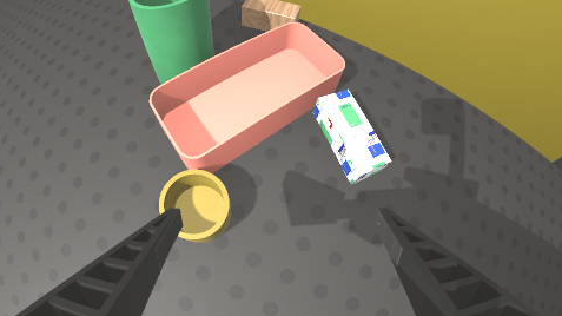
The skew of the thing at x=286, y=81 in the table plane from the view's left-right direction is 39°.
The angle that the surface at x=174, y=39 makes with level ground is 89°.
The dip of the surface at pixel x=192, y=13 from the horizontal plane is 89°.
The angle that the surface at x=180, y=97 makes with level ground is 89°.
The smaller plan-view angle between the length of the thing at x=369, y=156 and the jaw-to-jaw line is 67°.
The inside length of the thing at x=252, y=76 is 7.1 inches.
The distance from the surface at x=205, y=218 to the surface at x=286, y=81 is 6.6 inches.
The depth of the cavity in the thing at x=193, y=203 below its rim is 1.1 inches.
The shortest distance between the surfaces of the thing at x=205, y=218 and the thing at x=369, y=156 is 4.3 inches.
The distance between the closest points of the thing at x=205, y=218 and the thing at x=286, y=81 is 0.2 inches.
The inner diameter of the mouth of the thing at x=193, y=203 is 1.9 inches.
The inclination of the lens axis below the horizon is 66°.
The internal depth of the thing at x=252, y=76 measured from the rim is 1.6 inches.
